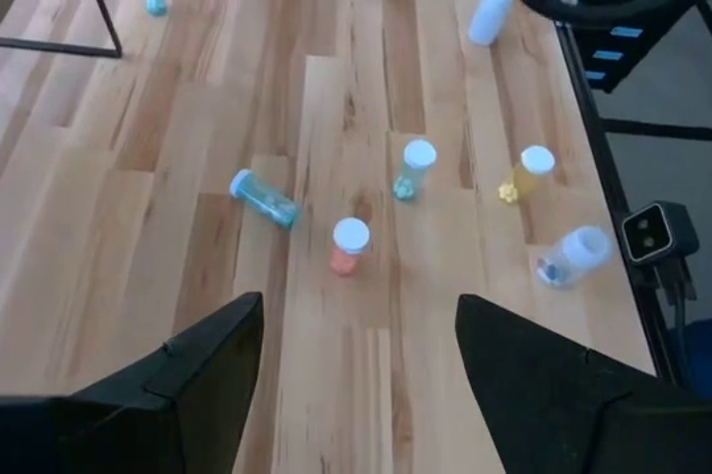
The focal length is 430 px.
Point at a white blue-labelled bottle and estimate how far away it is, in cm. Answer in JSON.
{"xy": [419, 152], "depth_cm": 36.4}
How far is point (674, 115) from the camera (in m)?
1.743
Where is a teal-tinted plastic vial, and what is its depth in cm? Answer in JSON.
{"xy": [267, 199], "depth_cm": 38.2}
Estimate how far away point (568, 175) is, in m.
0.445
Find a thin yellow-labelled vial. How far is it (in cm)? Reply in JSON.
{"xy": [535, 165], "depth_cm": 37.1}
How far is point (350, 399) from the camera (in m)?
0.332
